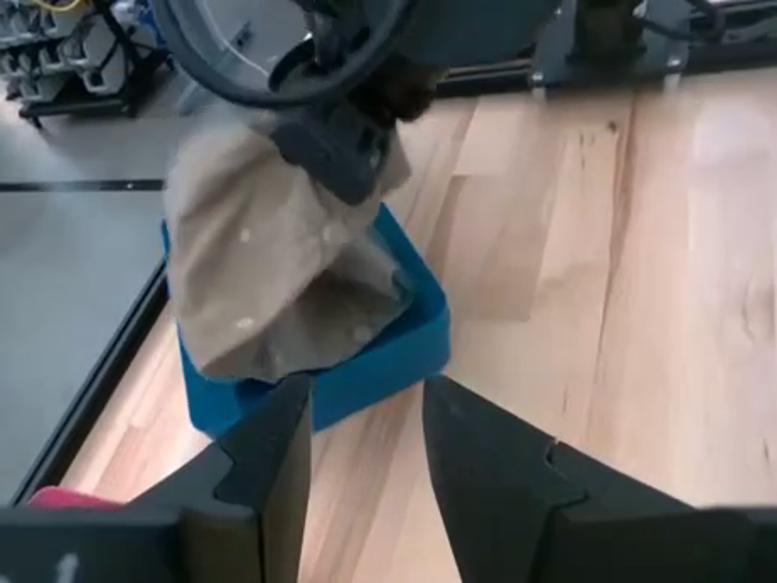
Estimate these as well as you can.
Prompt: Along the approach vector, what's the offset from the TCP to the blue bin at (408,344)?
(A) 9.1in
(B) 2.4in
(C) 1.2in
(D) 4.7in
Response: (A)

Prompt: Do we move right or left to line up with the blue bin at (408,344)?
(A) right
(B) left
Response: (A)

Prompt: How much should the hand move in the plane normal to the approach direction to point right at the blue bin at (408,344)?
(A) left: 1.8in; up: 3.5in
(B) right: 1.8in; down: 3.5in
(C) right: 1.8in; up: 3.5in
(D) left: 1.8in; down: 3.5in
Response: (B)

